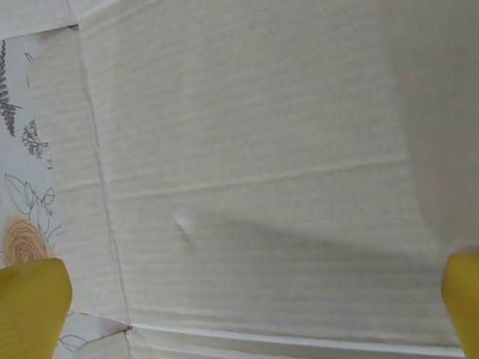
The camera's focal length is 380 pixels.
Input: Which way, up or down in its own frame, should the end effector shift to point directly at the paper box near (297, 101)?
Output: up
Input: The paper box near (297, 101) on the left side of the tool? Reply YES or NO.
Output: NO
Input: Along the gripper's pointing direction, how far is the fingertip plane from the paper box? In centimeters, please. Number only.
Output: 4.0
